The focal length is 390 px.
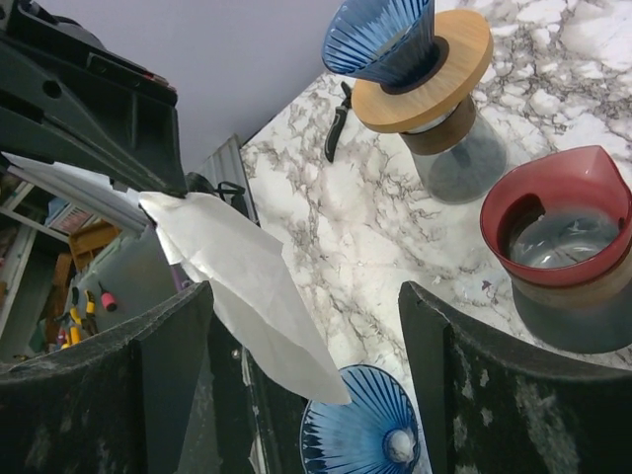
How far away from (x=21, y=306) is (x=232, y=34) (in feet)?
8.195

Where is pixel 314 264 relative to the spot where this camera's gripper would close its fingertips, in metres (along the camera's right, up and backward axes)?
(0.000, -0.011, -0.336)

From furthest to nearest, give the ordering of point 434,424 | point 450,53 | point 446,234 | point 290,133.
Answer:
point 290,133, point 446,234, point 450,53, point 434,424

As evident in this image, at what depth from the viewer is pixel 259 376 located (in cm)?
45.3

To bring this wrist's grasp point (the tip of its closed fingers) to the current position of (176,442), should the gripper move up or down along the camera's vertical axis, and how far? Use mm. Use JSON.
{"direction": "down", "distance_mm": 40}

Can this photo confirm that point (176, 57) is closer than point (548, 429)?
No

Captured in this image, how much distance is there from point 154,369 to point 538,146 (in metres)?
0.397

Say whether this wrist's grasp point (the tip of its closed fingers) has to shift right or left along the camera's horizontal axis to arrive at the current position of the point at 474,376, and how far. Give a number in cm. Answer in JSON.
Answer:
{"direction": "right", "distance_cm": 3.7}

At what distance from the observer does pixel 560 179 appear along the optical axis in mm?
230

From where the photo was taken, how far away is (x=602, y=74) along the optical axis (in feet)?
1.210

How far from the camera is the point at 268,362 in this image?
164 mm

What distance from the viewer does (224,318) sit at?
16.0 centimetres

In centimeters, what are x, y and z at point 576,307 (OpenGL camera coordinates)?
(15.1, -4.0, -22.5)

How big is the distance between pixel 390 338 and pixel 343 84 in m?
0.431

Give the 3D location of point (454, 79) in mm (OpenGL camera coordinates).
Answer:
(98, 116, -278)

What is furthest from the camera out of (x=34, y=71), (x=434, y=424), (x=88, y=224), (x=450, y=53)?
(x=88, y=224)

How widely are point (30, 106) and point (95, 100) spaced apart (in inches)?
1.26

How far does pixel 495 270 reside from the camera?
34.4 cm

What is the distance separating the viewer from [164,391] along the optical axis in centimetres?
10.4

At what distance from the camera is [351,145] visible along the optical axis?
554mm

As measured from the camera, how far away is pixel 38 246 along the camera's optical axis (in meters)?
2.493

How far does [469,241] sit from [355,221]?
0.147 m

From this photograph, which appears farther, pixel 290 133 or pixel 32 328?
pixel 32 328

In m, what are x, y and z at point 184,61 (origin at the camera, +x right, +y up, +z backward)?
(-0.239, 0.316, -0.681)

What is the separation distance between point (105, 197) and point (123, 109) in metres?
0.646

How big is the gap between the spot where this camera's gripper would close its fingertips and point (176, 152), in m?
0.119

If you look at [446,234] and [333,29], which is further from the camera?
[446,234]
